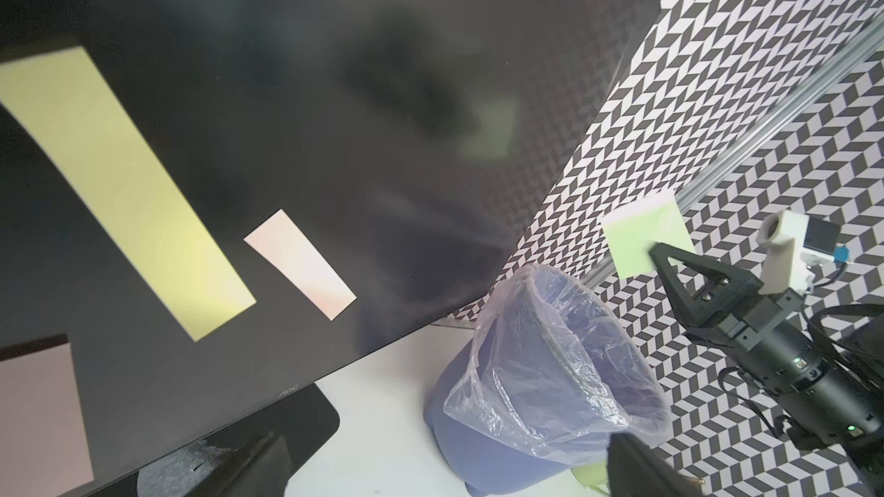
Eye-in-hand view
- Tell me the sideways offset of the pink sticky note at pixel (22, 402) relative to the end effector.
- Left 13.6 cm.
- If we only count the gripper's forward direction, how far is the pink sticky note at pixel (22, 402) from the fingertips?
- 1.8 cm.
